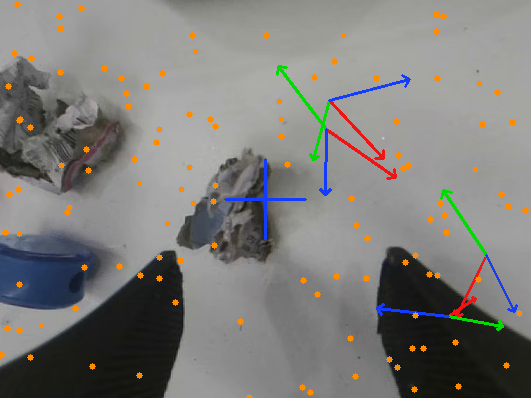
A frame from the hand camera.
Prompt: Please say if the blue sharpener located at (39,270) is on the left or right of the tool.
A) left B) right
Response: A

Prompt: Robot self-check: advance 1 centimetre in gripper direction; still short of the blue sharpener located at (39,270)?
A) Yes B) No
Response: A

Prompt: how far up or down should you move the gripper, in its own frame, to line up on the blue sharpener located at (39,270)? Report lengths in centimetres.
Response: down: 2 centimetres

